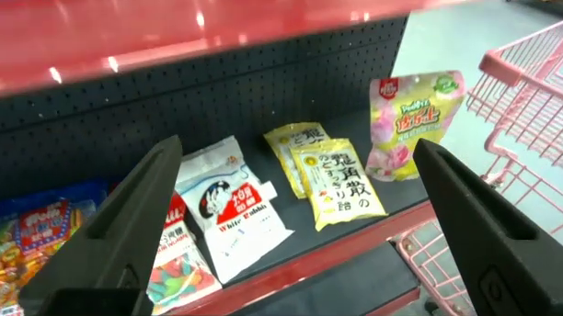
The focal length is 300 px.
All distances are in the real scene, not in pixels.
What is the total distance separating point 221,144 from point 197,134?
0.06 meters

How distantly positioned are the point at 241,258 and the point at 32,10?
1.326 ft

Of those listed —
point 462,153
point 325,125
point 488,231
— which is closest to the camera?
point 488,231

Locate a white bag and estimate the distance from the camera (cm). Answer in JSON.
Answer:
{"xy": [232, 207], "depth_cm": 50.0}

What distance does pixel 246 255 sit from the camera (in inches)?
18.56

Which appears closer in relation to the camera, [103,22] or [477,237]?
[477,237]

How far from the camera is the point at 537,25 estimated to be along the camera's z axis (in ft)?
8.57

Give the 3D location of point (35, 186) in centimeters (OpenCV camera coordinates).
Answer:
(-43.4, 5.1, 51.8)

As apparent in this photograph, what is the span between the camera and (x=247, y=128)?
645 mm

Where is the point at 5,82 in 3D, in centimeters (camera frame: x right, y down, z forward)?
(-13.3, -3.7, 14.2)

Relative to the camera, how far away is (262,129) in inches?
26.26

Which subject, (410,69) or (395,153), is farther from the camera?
(410,69)

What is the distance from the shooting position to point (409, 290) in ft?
2.79

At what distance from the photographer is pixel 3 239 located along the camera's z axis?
45.6 cm

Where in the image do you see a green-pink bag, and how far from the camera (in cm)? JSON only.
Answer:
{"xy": [411, 119], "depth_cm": 52.6}

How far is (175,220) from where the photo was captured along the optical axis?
466mm

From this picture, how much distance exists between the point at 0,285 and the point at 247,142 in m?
0.46

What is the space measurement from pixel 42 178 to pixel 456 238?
2.071 ft

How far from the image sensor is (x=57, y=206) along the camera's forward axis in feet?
1.64
